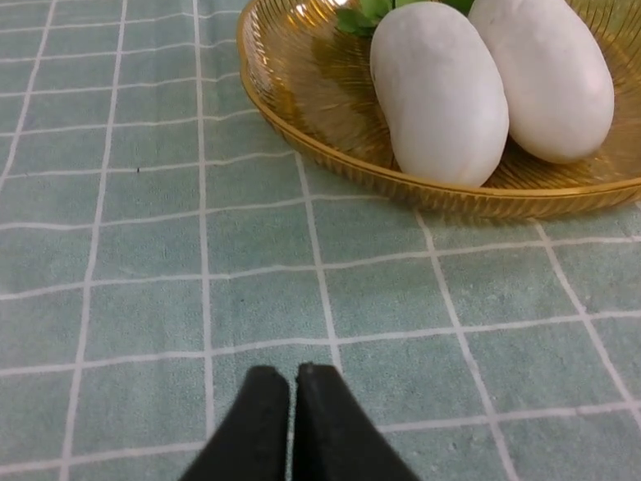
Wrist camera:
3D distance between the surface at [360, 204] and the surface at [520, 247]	7.1 centimetres
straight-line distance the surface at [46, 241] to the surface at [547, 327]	20.9 centimetres
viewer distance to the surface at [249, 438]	9.0 centimetres
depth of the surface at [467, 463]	24.3 centimetres
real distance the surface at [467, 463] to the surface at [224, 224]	14.6 centimetres
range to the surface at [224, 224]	32.6 centimetres
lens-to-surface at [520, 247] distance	31.6 centimetres
